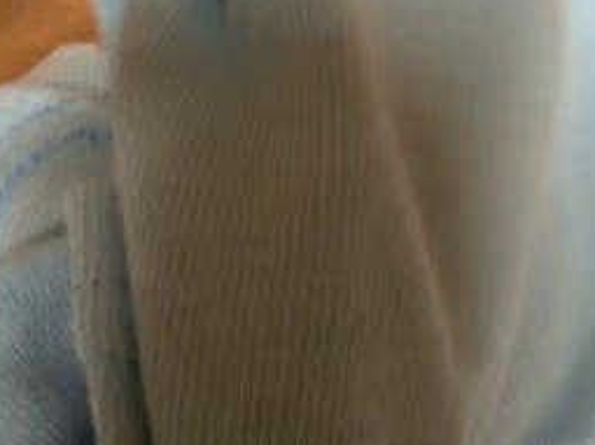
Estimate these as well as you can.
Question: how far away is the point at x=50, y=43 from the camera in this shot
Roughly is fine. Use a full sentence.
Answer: Along the camera's viewing axis, the point at x=50, y=43 is 0.17 metres out.

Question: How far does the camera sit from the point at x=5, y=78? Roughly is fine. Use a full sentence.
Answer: The scene depth at the point at x=5, y=78 is 0.17 metres.

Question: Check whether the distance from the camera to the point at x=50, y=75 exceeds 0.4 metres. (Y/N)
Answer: N

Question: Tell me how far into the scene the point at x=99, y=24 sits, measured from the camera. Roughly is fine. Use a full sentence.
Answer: The point at x=99, y=24 appears at a camera distance of 0.17 metres.

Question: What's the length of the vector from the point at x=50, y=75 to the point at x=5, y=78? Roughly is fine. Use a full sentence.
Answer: Going straight from the point at x=50, y=75 to the point at x=5, y=78 covers 0.01 metres.

